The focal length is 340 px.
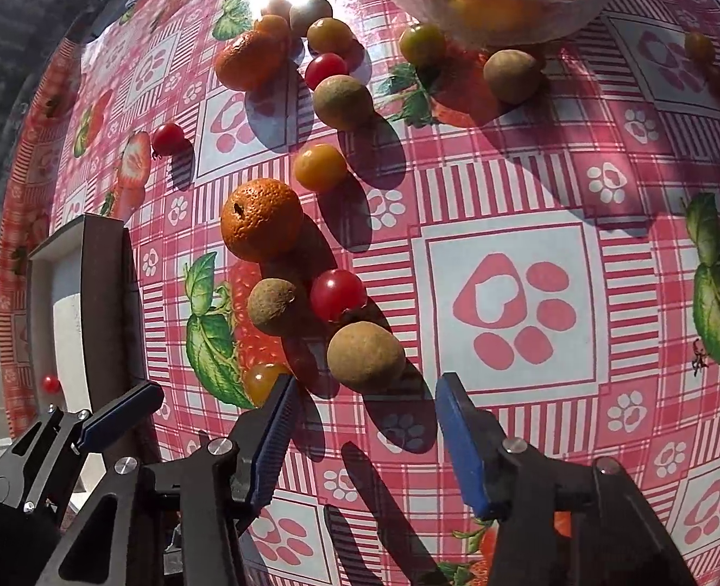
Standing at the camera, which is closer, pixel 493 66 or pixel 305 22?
pixel 493 66

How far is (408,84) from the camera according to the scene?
0.134m

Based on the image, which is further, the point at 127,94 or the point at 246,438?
the point at 127,94

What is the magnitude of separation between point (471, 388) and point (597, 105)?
0.137 m

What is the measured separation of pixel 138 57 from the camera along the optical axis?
9.19 inches

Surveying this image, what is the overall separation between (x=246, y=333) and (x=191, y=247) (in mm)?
63

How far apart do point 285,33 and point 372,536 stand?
10.91 inches

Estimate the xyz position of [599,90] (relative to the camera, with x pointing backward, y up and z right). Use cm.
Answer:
(-10.2, 9.4, 10.9)

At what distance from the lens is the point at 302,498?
0.145m

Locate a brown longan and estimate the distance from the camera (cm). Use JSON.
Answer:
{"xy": [366, 356], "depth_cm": 11.1}

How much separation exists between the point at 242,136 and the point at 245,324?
0.104 m

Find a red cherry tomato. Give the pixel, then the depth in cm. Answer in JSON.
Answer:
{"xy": [338, 295], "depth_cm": 12.1}

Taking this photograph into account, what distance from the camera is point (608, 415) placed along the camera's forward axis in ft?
0.328

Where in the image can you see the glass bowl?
[488,19]

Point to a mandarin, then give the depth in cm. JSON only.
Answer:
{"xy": [261, 219], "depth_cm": 12.3}

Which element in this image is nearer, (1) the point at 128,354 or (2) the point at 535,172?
(2) the point at 535,172

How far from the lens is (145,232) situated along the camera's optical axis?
0.192 m

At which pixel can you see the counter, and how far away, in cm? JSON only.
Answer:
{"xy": [505, 188], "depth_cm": 11.9}

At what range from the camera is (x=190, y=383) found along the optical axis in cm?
17.1

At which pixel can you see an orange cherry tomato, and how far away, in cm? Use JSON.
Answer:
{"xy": [320, 167], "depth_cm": 12.8}

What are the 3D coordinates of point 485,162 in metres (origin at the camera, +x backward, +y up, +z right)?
(-0.122, 0.053, 0.051)

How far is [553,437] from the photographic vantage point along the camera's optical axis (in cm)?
10.8

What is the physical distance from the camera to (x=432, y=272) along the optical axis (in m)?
0.128
